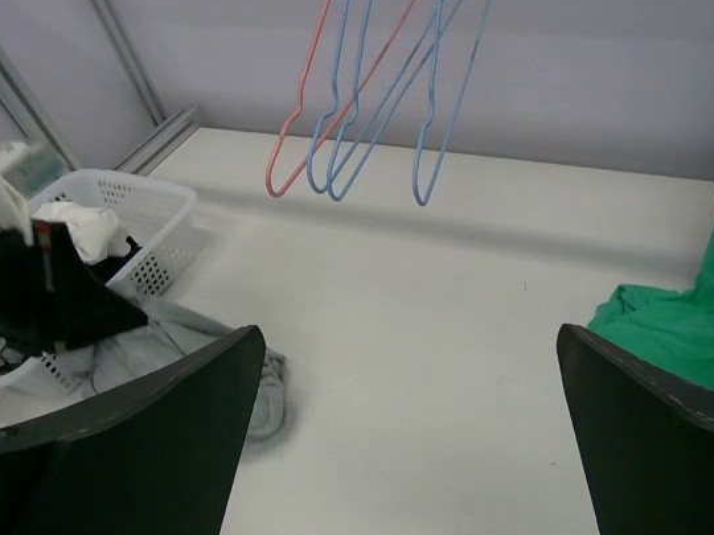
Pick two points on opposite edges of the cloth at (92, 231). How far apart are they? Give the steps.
True size ≈ 10.4 cm
Opposite edges: (59, 202), (121, 256)
Size in pixels = √((121 - 59)² + (256 - 202)²) = 82 px
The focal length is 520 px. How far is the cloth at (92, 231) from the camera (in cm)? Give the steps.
Distance = focal length × true size / size in pixels = 520 × 10.4 / 82 = 66.0 cm
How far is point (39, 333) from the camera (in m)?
0.369
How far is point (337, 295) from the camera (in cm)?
71.8
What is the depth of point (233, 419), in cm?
12.7
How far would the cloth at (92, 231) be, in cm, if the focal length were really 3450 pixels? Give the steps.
Distance = focal length × true size / size in pixels = 3450 × 10.4 / 82 = 437.6 cm
